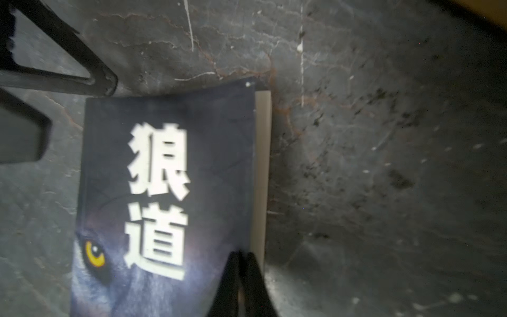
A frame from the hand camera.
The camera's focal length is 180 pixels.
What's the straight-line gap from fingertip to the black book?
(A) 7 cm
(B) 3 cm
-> A
